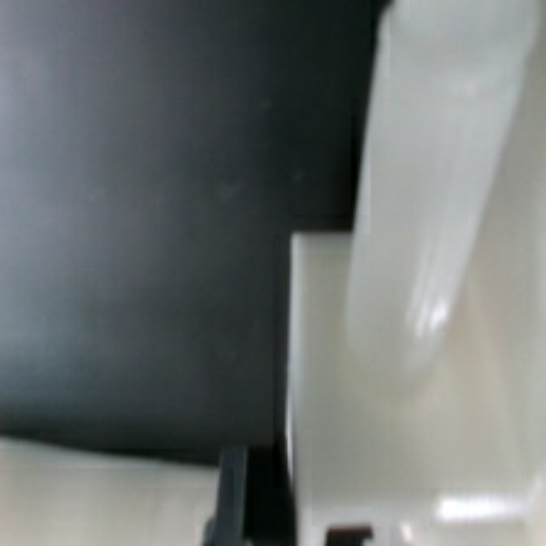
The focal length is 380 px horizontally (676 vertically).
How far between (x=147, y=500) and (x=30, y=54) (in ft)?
0.239

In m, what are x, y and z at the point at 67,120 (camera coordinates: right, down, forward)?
(-0.039, -0.016, 0.072)

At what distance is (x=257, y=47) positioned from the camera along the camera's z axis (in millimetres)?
63

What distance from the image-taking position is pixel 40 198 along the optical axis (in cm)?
8.2

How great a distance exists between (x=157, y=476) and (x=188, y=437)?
0.010 m

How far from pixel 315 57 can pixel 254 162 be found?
0.017 m

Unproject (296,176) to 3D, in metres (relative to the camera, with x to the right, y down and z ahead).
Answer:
(0.004, -0.010, 0.074)

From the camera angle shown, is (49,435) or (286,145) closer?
(286,145)

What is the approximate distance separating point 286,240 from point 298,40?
0.026m

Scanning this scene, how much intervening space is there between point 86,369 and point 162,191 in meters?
0.049

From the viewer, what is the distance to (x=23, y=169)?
7.8 cm

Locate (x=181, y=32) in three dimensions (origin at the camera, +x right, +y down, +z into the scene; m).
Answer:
(-0.016, -0.022, 0.063)

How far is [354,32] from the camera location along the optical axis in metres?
0.061

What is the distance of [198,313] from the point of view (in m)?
0.094

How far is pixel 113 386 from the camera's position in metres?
0.111

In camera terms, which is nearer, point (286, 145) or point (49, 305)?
point (286, 145)

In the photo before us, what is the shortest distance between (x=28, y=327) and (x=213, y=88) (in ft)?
0.228

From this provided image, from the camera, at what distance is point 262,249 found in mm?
83

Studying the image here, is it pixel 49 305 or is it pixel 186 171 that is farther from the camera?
pixel 49 305

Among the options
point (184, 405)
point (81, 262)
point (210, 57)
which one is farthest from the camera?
point (184, 405)

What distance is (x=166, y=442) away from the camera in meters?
0.117

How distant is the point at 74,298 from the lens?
95 mm

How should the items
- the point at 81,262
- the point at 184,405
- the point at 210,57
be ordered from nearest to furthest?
the point at 210,57 < the point at 81,262 < the point at 184,405
